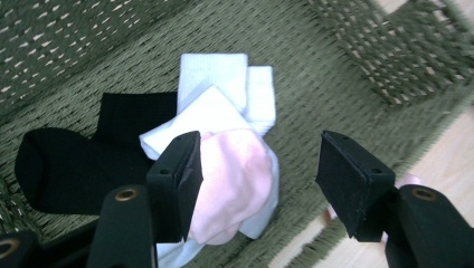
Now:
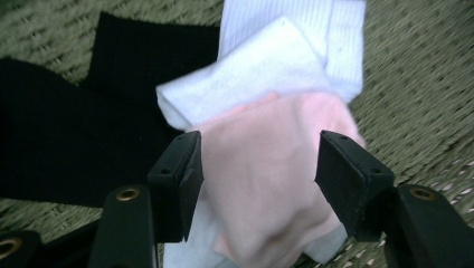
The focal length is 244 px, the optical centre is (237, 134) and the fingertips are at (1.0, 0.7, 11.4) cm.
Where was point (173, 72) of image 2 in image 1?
[150, 124]
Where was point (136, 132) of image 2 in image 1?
[128, 164]
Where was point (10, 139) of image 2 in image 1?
[50, 175]
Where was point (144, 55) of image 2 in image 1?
[131, 115]
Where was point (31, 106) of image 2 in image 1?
[62, 154]
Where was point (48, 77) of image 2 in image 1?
[71, 135]
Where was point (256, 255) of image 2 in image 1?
[203, 232]
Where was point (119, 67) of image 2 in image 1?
[115, 124]
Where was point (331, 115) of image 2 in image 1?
[247, 142]
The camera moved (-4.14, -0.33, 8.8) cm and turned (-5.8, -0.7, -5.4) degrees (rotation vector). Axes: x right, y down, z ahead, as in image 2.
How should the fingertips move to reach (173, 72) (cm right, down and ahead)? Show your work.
In image 1: (150, 124)
Lens distortion: small
With the camera's turn undone = (150, 124) rotated by (5.8, 0.7, 5.4) degrees = (155, 91)
Shift in y = 91 - 72 = 19 px
Pixels from centre = 91 - 134 = -43 px
Depth = (focal length · move down - pixels from centre · move ahead) / shift = (244 · (-0.33) - (-43) · 8.8) / 19 = (-80.52 - (-378.4)) / 19 = 297.88 / 19 = 15.7 cm
Right of the camera = (x - centre x) · depth / focal length = (173 - 237) · 15.7 / 244 = -4.1 cm
Down from the camera = (y - centre y) · depth / focal length = (72 - 134) · 15.7 / 244 = -4.0 cm
Offset = (right, down, depth) - fingertips = (-4.1, -4.0, 15.7) - (1.0, 0.7, 11.4) = (-5.1, -4.7, 4.3) cm
Is that point where the fingertips would close? no
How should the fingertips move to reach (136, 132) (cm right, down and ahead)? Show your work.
In image 1: (128, 164)
Lens distortion: small
With the camera's turn undone = (128, 164) rotated by (5.8, 0.7, 5.4) degrees = (131, 129)
Shift in x = 131 - 136 = -5 px, too small to triangulate
Depth by eye ≈ 13.5 cm
Right of the camera = (x - centre x) · depth / focal length = (136 - 237) · 13.5 / 244 = -5.6 cm
Down from the camera = (y - centre y) · depth / focal length = (132 - 134) · 13.5 / 244 = -0.1 cm
Offset = (right, down, depth) - fingertips = (-5.6, -0.1, 13.5) - (1.0, 0.7, 11.4) = (-6.6, -0.8, 2.1) cm
Is that point where the fingertips would close? no
